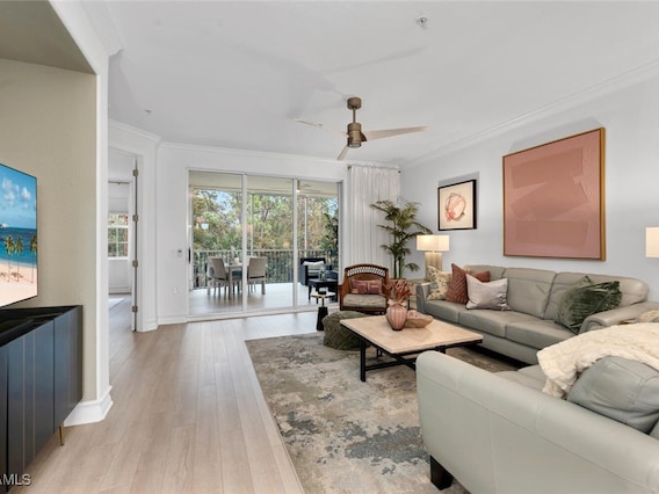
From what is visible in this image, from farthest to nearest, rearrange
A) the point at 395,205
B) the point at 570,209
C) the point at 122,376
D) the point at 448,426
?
the point at 395,205
the point at 570,209
the point at 122,376
the point at 448,426

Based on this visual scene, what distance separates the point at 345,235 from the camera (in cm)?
587

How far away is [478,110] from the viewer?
371 cm

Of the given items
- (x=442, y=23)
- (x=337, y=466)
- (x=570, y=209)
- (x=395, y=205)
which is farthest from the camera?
(x=395, y=205)

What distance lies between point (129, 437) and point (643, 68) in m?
4.97

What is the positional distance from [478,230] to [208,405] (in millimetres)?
4076

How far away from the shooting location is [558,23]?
7.36 feet

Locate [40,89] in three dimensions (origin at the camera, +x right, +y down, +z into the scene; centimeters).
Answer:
(-191, -104, 201)

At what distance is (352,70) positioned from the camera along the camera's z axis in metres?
2.79

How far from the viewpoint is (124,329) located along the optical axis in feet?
14.5

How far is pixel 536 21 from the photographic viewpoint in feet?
7.27

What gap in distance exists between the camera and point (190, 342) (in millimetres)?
3860

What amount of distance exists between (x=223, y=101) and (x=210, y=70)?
2.03 feet

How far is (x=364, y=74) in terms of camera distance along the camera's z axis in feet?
9.41

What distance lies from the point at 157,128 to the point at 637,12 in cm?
481

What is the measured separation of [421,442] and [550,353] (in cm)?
109

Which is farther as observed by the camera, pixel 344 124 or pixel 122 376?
pixel 344 124

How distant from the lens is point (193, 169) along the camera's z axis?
500 centimetres

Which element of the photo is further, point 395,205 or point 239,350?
point 395,205

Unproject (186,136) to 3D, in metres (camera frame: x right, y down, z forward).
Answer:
(-2.08, -1.60, 4.45)

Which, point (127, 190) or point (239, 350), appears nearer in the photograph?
point (239, 350)

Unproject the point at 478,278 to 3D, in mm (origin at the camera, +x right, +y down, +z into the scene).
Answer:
(1816, 389, 3862)

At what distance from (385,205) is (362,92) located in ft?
10.1
